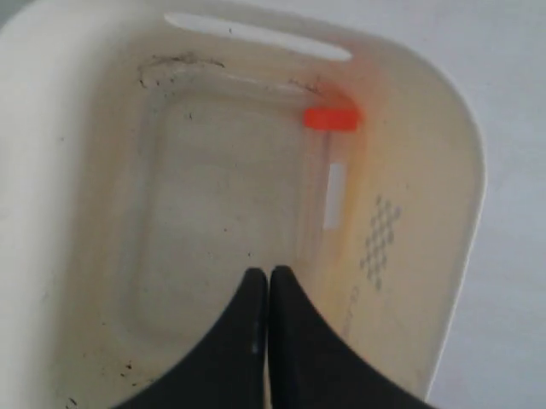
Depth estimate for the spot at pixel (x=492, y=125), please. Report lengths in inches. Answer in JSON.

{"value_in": 11.5}

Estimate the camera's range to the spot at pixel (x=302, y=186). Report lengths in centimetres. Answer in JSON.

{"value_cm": 29.1}

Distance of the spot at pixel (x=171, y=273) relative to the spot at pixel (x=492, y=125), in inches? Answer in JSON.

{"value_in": 9.7}

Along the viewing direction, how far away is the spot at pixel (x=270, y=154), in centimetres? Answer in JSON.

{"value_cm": 28.7}

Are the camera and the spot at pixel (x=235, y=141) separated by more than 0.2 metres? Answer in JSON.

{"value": true}

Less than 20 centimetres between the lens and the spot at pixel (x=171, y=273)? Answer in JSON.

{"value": false}

